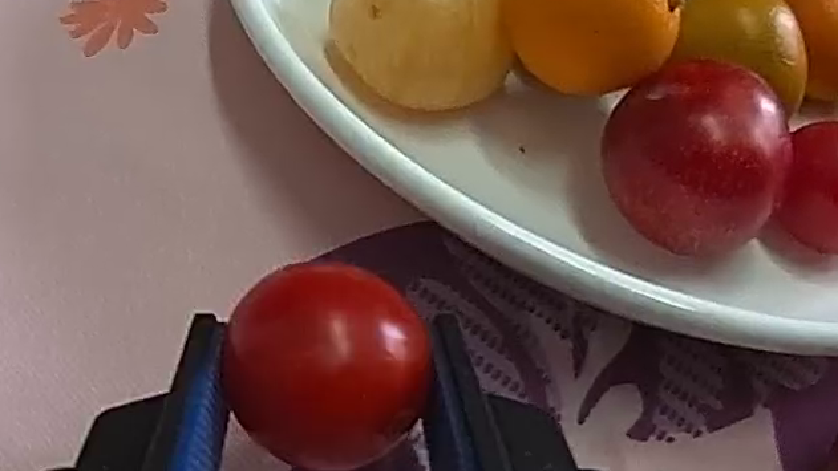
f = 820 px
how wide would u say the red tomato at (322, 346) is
About 29 millimeters.

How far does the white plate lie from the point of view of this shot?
About 175 millimeters.

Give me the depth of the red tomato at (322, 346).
About 106 millimeters.

